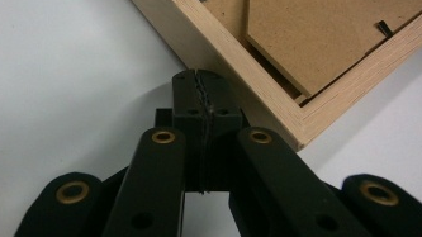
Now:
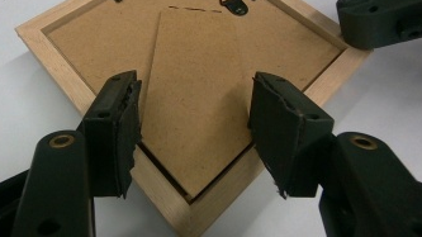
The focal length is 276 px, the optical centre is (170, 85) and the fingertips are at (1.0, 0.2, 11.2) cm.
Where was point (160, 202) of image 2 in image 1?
[269, 100]
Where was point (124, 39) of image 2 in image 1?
out of view
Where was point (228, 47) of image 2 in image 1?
out of view
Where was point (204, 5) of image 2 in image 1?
out of view
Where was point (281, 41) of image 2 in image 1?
out of view
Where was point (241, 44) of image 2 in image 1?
out of view
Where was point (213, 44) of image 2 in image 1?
out of view
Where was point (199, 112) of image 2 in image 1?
[307, 22]
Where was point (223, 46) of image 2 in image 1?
out of view
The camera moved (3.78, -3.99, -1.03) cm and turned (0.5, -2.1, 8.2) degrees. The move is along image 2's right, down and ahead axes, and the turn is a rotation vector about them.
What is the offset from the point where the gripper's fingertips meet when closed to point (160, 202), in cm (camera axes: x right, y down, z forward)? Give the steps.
Same point in image 1: (269, 100)
Lens distortion: small
Corrected for the turn = (269, 100) rotated by (-0.5, 2.1, -8.2) degrees = (282, 87)
Parallax in x = 282 - 160 = 122 px
Pixels from centre = 282 - 170 = 112 px
Depth = (focal length * move right - pixels from centre * move ahead) / parallax = (276 * 3.78 - 112 * (-1.03)) / 122 = (1043.28 - (-115.36)) / 122 = 1158.64 / 122 = 9.5 cm
Right of the camera = (x - centre x) * depth / focal length = (160 - 170) * 9.5 / 276 = -0.3 cm
Down from the camera = (y - centre y) * depth / focal length = (202 - 85) * 9.5 / 276 = 4.0 cm
From the fingertips = (right, down, depth) - fingertips = (-0.3, 4.0, 9.5) - (1.0, 0.2, 11.2) = (-1.3, 3.8, -1.7) cm
Between the fingers? no
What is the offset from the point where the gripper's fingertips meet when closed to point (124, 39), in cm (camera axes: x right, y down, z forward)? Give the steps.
Same point in image 1: out of view, so can't triangulate
Depth by eye ≈ 13.3 cm
Right of the camera = (x - centre x) * depth / focal length = (124 - 170) * 13.3 / 276 = -2.2 cm
Down from the camera = (y - centre y) * depth / focal length = (39 - 85) * 13.3 / 276 = -2.2 cm
From the fingertips = (right, down, depth) - fingertips = (-2.2, -2.2, 13.3) - (1.0, 0.2, 11.2) = (-3.2, -2.4, 2.1) cm
Between the fingers? no
